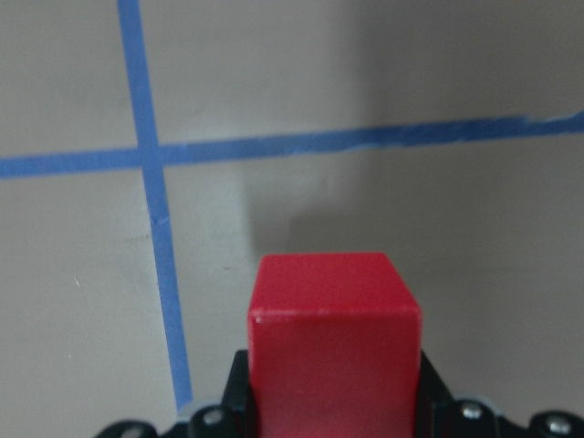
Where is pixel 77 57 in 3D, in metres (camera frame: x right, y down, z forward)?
(-0.100, -0.075, 0.194)

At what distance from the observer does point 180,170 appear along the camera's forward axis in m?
0.204

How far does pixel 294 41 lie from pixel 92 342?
7.27 inches

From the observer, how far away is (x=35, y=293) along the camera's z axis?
221 millimetres

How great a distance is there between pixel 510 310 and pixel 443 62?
0.126 meters

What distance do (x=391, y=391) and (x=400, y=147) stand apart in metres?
0.114

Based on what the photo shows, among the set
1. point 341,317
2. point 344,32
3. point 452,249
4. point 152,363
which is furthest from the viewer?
point 152,363

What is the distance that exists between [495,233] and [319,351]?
128mm

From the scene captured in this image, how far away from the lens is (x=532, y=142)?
0.194m

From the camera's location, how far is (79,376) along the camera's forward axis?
0.759ft

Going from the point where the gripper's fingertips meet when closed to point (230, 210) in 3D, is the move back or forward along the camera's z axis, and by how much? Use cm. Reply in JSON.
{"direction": "forward", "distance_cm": 4.7}

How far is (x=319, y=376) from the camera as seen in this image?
0.120 m

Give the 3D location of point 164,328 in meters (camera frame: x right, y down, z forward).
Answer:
(-0.068, 0.057, 0.223)

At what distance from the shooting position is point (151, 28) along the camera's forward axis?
19.0 cm

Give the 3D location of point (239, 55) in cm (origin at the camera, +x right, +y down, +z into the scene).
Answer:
(-2.5, -7.5, 19.1)

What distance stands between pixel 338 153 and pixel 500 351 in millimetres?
132

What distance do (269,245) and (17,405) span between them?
172 millimetres

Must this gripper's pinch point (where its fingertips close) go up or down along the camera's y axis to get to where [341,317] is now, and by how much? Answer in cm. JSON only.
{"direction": "up", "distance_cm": 3.1}

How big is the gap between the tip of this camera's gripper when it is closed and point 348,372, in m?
0.043

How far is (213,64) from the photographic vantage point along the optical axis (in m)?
0.192

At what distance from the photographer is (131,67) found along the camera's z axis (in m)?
0.194

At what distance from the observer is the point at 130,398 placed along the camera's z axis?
233 millimetres

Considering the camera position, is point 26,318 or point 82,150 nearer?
point 82,150

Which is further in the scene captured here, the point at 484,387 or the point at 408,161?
the point at 484,387

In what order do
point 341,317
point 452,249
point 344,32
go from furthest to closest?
1. point 452,249
2. point 344,32
3. point 341,317

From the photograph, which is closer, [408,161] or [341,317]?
[341,317]

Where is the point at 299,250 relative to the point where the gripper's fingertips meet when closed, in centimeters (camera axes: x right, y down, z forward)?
(-1.0, -4.3, 5.0)
